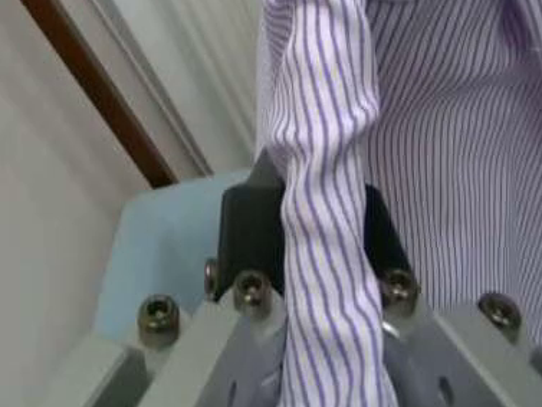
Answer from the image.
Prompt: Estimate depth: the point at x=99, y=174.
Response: It's about 86 centimeters away.

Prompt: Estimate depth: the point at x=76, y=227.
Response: It's about 76 centimeters away.

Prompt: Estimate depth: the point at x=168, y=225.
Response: It's about 77 centimeters away.

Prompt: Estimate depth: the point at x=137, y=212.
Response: It's about 77 centimeters away.

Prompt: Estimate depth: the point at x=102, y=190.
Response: It's about 86 centimeters away.

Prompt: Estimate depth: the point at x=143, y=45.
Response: It's about 111 centimeters away.

